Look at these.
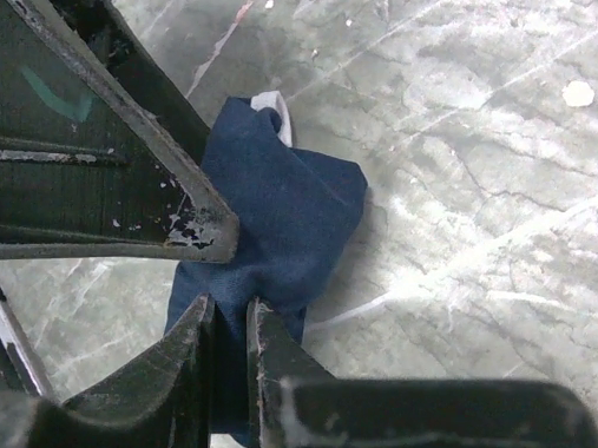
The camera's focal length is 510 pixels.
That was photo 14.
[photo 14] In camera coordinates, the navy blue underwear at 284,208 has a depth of fifteen centimetres.
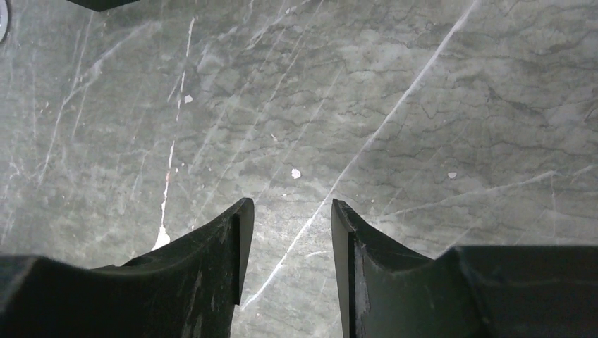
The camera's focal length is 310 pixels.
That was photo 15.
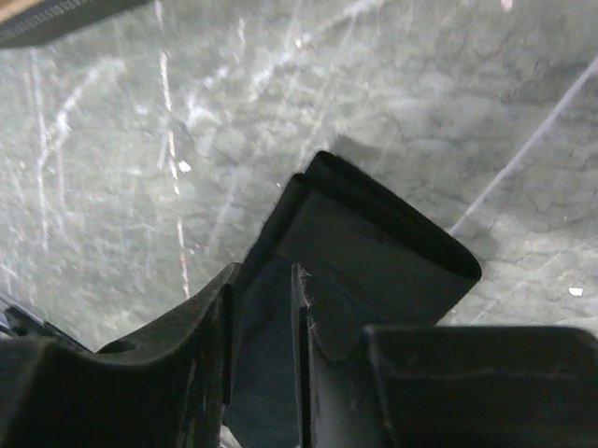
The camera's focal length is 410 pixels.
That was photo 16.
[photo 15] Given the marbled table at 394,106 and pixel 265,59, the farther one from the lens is pixel 265,59.
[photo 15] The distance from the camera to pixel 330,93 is twenty centimetres.
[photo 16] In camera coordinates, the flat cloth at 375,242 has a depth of nineteen centimetres.
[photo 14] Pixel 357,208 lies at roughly sixteen centimetres from the camera.
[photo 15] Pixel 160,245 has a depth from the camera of twenty-seven centimetres.
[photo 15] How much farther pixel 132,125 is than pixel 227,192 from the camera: four centimetres.
